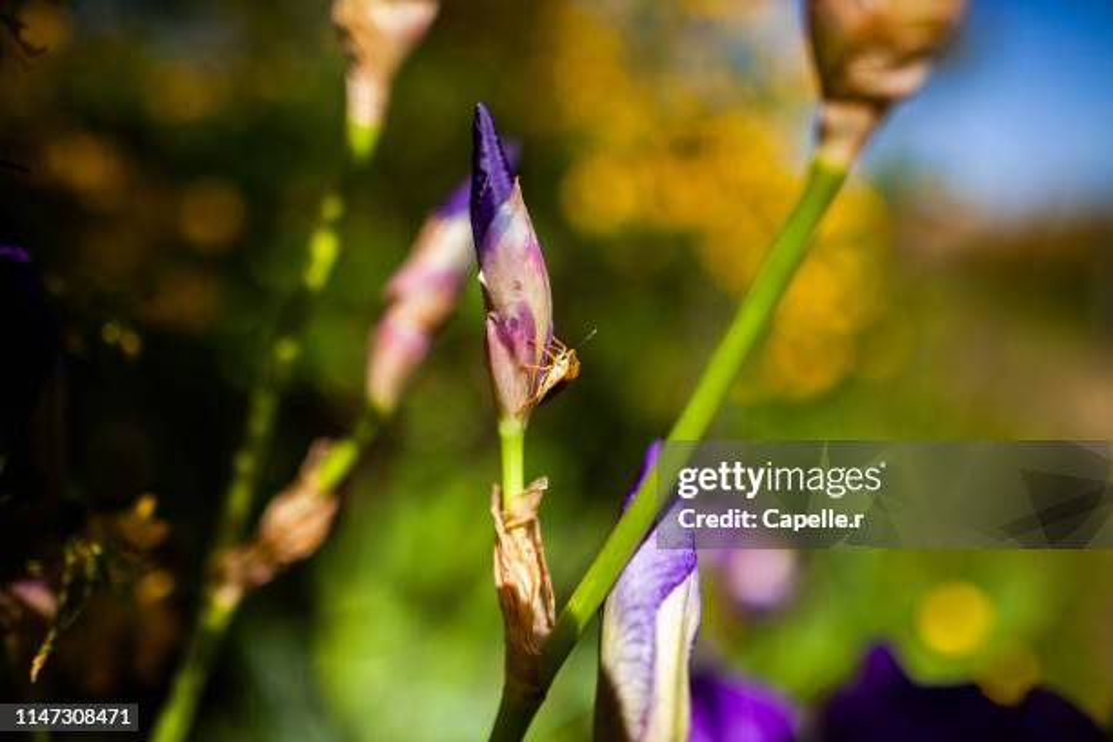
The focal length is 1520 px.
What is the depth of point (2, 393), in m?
0.324
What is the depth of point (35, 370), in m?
0.328
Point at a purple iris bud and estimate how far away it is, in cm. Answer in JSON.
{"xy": [508, 275], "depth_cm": 30.9}
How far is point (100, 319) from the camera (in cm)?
38.5
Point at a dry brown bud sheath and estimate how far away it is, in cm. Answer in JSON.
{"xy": [522, 584], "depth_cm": 30.1}
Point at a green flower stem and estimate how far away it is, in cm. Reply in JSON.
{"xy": [688, 426], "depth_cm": 30.2}
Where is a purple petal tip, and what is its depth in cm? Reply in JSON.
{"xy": [488, 173], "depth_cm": 30.8}
